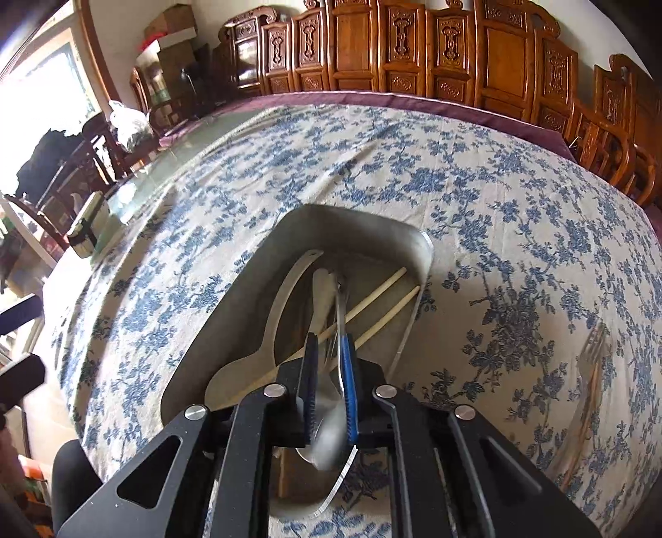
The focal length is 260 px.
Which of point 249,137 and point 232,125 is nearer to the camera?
point 249,137

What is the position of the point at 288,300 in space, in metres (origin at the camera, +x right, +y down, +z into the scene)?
(-0.033, 0.017, 0.203)

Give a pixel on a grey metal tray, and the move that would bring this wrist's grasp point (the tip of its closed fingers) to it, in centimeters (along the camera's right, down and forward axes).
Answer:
[372, 219], offset (3.2, -8.3, 6.3)

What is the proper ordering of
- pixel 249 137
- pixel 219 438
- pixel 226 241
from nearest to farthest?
pixel 219 438 < pixel 226 241 < pixel 249 137

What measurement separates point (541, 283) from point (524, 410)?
0.411 feet

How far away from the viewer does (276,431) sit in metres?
0.065

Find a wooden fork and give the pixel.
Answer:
(591, 364)

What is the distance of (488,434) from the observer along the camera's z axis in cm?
5.2

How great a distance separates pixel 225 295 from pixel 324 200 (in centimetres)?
17.8

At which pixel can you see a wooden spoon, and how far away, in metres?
[265, 339], 0.186 metres

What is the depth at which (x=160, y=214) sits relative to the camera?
34.7 centimetres

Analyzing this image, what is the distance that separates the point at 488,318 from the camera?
18.1 cm

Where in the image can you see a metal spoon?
[333,436]

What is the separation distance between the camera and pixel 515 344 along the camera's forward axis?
0.537 ft

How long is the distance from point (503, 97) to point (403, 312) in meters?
1.126

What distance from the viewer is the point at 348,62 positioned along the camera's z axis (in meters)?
0.893

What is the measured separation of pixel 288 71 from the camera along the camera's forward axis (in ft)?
3.437

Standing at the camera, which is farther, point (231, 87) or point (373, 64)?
point (231, 87)

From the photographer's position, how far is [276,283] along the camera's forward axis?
0.701 ft

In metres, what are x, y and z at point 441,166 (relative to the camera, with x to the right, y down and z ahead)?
(0.159, -0.161, 0.312)

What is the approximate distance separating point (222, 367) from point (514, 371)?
227 millimetres
